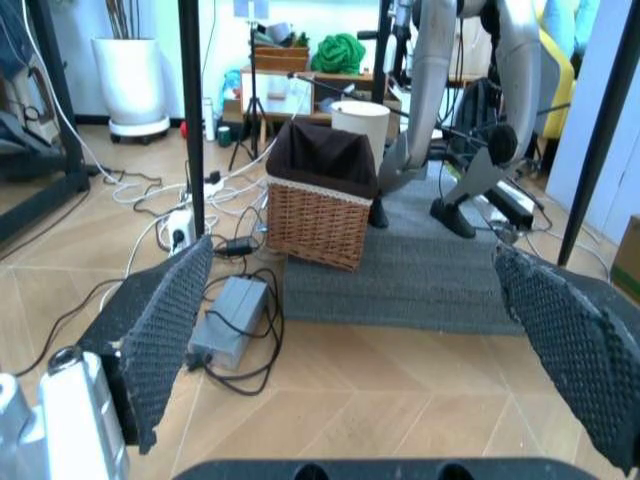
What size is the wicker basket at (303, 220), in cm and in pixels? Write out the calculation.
Actual size ~ 28.7 cm
Opposite edges: (268, 212), (364, 236)
Size in the image = sqrt((364 - 268)**2 + (236 - 212)**2) = 99 px
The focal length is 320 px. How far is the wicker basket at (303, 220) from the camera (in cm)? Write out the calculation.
Depth = focal length * actual size / size in the image = 320 * 28.7 / 99 = 92.8 cm
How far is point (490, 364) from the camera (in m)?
0.894
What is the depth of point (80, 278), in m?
1.097
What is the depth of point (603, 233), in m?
1.532
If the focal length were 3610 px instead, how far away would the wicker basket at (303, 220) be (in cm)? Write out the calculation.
Depth = focal length * actual size / size in the image = 3610 * 28.7 / 99 = 1046.5 cm
